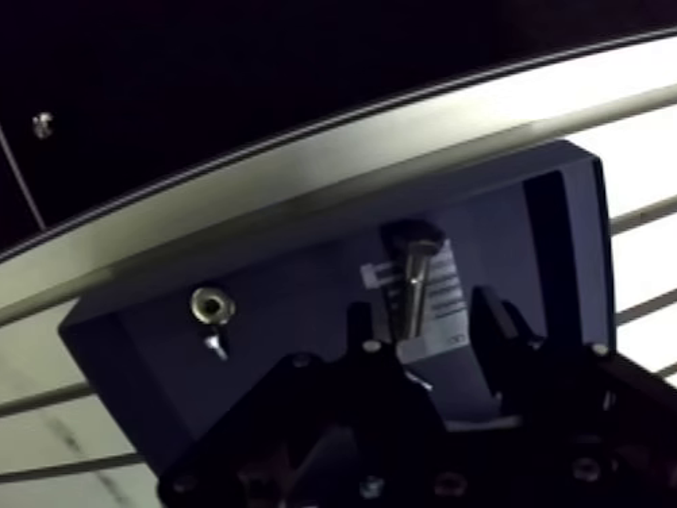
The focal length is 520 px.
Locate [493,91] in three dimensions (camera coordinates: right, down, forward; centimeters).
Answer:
(5.7, -6.0, 17.8)

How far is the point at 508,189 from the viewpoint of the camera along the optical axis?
0.610ft

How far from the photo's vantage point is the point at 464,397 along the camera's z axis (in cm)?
22.6

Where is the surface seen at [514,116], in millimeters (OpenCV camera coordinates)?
(66, -52, 182)

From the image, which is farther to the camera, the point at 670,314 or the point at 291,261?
the point at 670,314

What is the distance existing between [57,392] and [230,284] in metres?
0.125

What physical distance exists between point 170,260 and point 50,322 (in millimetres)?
74

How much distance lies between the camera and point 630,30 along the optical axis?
0.558 feet

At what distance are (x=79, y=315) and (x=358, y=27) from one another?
0.148 metres

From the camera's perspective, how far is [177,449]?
22.3 cm

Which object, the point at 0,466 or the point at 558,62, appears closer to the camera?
the point at 558,62

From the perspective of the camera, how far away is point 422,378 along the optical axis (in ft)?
0.722

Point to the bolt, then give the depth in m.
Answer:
[415, 270], 0.188 m

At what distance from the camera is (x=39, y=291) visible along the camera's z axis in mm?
206

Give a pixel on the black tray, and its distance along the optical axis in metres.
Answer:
(556, 230), 0.180 metres

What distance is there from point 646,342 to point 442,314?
0.386 ft

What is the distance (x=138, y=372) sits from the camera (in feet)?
0.692

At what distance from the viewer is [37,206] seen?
0.193m
